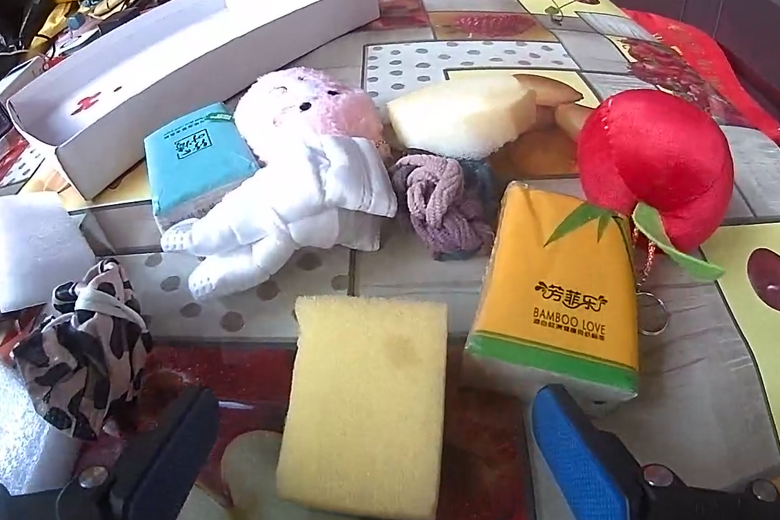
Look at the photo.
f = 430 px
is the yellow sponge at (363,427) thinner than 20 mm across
no
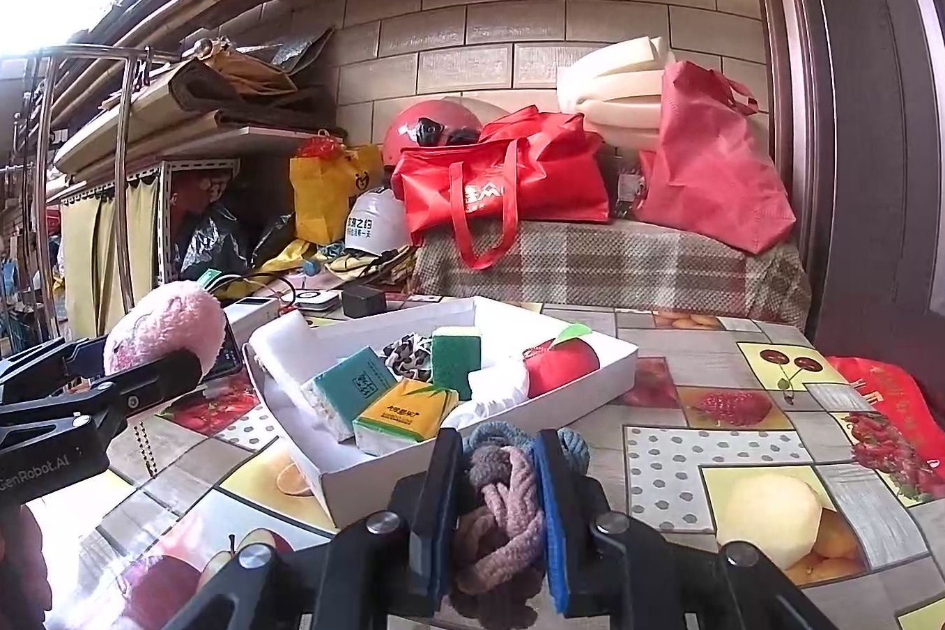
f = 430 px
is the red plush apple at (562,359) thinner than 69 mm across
yes
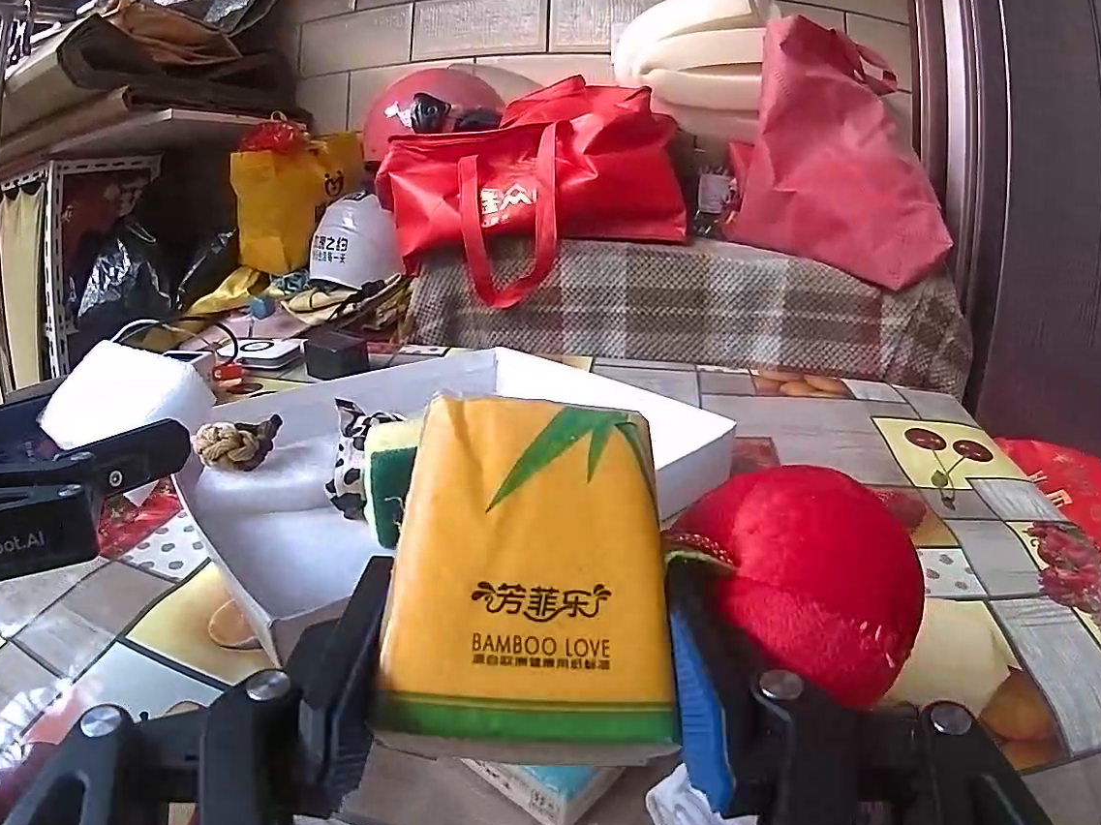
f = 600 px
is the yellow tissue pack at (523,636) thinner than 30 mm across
no
